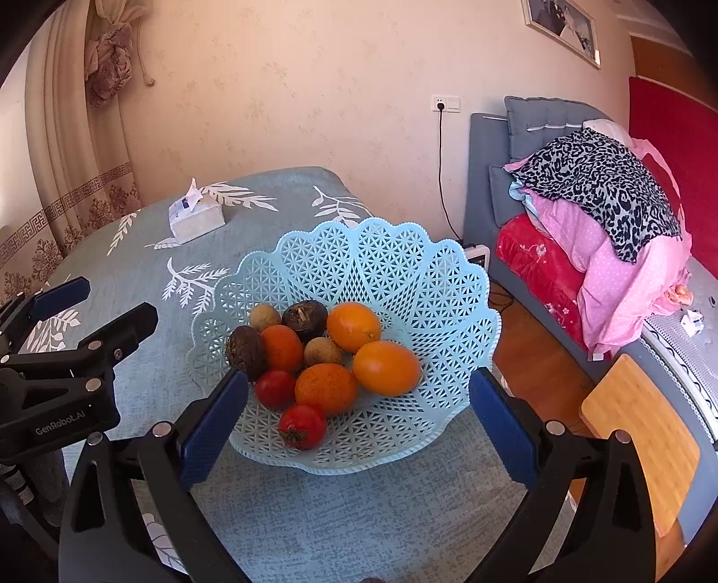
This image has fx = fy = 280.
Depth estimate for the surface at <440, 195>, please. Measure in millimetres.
1408 mm
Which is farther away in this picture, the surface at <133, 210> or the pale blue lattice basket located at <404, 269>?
the surface at <133, 210>
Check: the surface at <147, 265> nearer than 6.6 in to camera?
no
